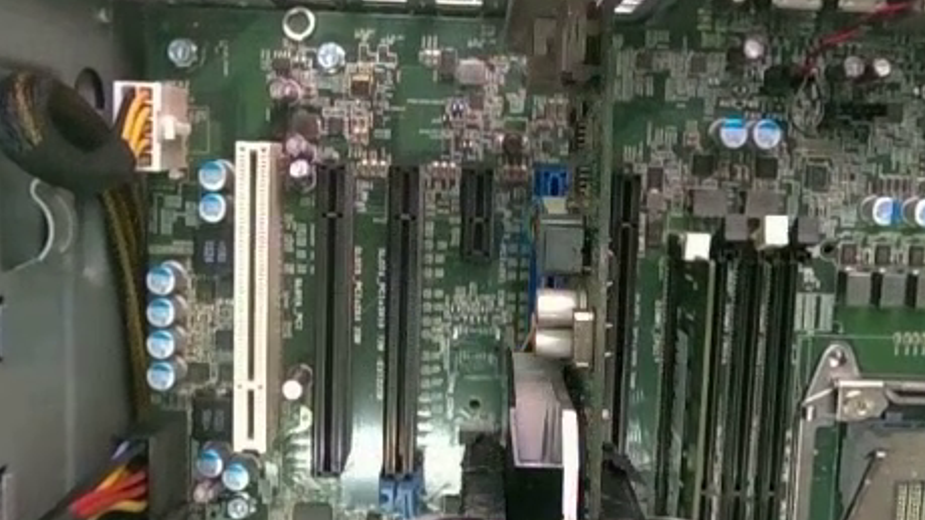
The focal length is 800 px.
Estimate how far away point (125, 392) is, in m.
0.228
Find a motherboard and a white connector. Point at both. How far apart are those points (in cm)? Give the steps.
Motherboard: pixel (786, 254), depth ≈ 22.1 cm
White connector: pixel (258, 234), depth ≈ 21.6 cm
Difference across the image ≈ 14.6 cm
Depth difference = 22.1 - 21.6 = 0.5 cm
Straight-line distance = sqrt(difference across the image^2 + depth difference^2) = sqrt(14.6^2 + 0.5^2) = 14.6 cm
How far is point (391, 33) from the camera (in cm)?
22.5
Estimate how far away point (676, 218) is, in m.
0.231
